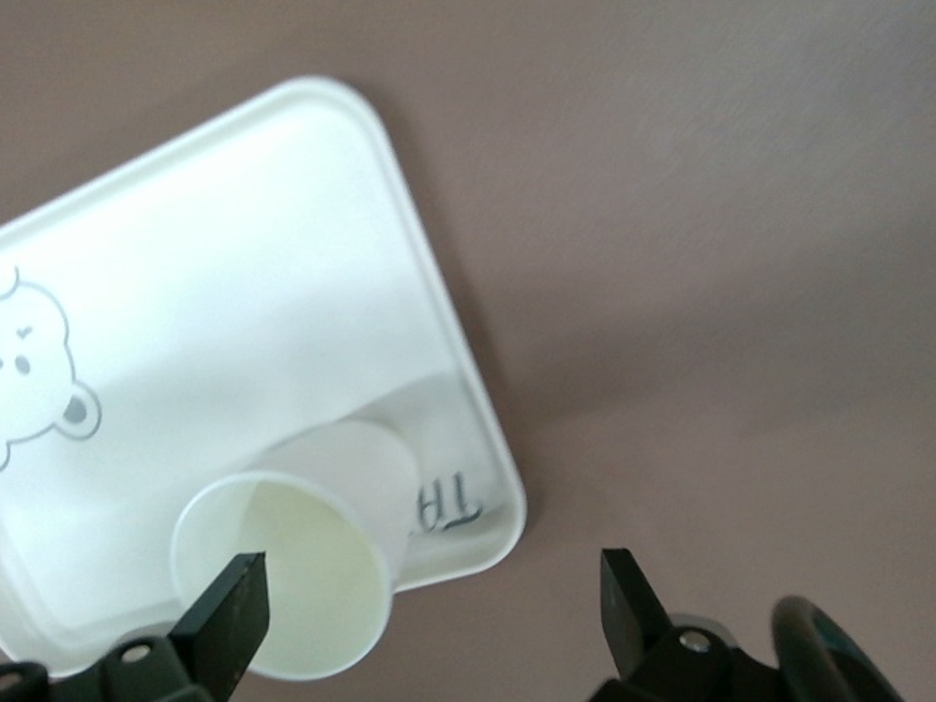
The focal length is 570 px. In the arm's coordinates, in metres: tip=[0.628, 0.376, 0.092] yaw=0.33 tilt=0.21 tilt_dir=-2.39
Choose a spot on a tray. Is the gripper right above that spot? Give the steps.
Tray: pixel (220, 291)
Spot straight below the gripper: (483, 449)
Offset right in the picture ≈ -0.119 m
Offset up in the picture ≈ 0.069 m
Picture right, in the arm's axes = (cos(yaw), sin(yaw)) = (cos(0.33), sin(0.33)) = (0.946, 0.324)
Picture up, in the arm's axes = (-sin(yaw), cos(yaw)) = (-0.324, 0.946)
Move = offset right × picture right + offset up × picture up = -0.119 × (0.946, 0.324) + 0.069 × (-0.324, 0.946) = (-0.135, 0.027) m
Goal = tip + move = (0.628, 0.376) + (-0.135, 0.027) = (0.493, 0.403) m
Distance to move = √((-0.135)² + 0.027²) = 0.138 m
Lined up (within 0.02 m)? 0.138 ≥ 0.02, so no
